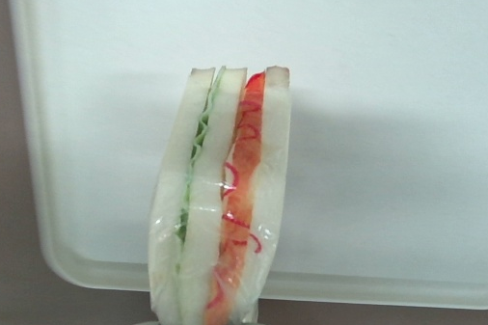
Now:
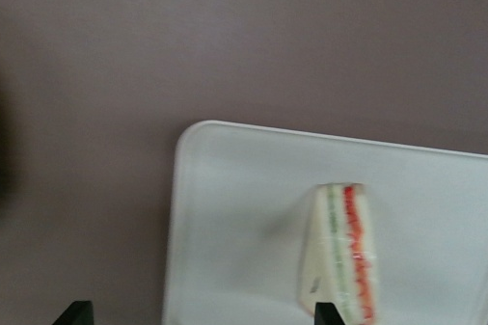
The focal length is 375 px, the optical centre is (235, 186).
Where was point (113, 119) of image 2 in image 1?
out of view
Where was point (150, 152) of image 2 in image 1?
out of view
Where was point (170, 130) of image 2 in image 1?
out of view
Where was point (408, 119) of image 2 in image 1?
out of view
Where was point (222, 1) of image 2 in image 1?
out of view
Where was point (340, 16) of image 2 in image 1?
out of view
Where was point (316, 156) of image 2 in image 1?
out of view
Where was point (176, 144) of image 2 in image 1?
out of view
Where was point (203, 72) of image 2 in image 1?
out of view
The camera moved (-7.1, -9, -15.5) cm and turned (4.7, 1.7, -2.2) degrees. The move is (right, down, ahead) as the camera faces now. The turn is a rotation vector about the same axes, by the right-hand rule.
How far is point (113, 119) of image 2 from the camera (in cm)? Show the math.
Match in image 1: out of view, so can't triangulate
Depth by eye ≈ 36.2 cm
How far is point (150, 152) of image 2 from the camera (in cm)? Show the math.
Match in image 1: out of view, so can't triangulate
Depth by eye ≈ 37.4 cm
